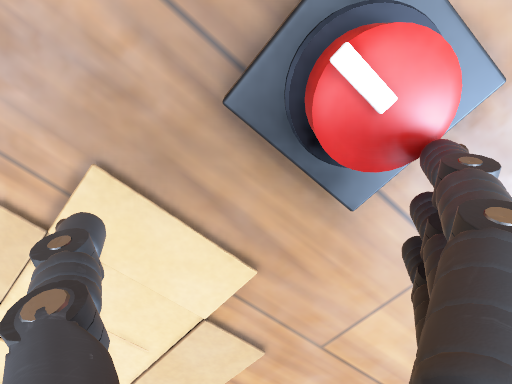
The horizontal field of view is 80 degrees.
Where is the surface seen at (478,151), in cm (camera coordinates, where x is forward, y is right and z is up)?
(17.0, 12.3, 2.2)

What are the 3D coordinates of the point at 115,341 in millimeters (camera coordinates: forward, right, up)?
(240, -109, -116)

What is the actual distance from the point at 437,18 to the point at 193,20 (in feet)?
0.344

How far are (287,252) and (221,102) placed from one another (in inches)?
4.10

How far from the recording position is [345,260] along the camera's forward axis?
20.6cm

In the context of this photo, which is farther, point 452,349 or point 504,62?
point 504,62

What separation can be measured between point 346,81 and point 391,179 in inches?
3.47

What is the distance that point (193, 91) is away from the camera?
6.09 inches

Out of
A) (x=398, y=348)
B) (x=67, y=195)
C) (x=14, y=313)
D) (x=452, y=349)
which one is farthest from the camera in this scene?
(x=398, y=348)

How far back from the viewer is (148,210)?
181mm

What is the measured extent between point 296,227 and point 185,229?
2.70 inches

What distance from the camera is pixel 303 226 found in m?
0.193

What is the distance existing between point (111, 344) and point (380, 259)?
213 mm

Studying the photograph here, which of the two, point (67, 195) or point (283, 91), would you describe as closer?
point (283, 91)

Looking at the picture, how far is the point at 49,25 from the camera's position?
14.1 centimetres

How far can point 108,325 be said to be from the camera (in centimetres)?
23.1

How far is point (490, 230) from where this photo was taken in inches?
2.53

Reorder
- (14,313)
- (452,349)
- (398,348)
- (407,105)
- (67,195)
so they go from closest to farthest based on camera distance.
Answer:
(452,349), (14,313), (407,105), (67,195), (398,348)

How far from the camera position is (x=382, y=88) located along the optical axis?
10.8 centimetres

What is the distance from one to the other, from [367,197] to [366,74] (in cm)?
8.0

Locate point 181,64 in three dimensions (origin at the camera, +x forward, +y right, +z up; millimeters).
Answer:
(149, -36, 62)

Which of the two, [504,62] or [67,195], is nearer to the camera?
[504,62]

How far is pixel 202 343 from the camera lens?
23.7 cm
